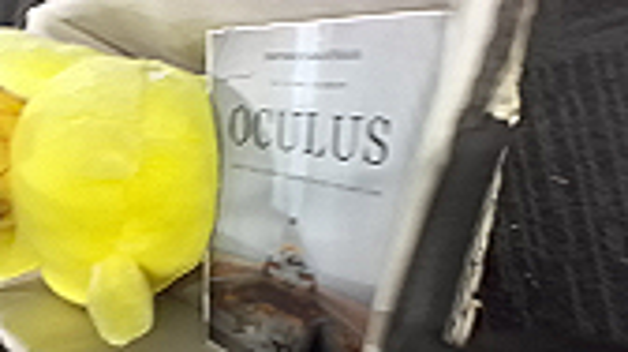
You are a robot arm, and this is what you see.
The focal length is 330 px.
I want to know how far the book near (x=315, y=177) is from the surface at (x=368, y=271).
~7 centimetres
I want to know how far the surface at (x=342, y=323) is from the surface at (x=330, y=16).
~19 centimetres
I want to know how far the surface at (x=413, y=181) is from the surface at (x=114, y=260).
~20 centimetres
